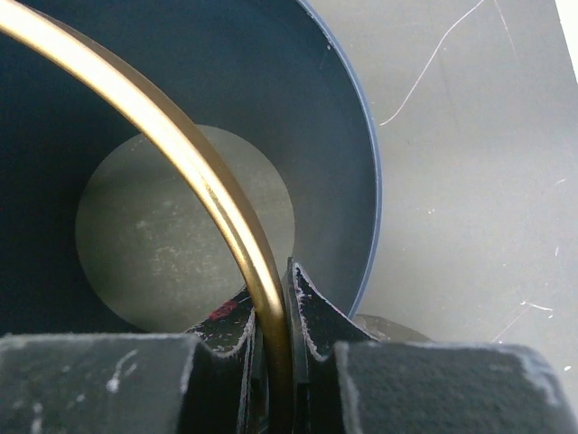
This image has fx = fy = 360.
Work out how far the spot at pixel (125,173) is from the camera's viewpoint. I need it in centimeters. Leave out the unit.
36.5
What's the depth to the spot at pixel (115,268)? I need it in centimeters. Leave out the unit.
35.5
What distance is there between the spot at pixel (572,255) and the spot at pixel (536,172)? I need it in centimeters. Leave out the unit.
10.9
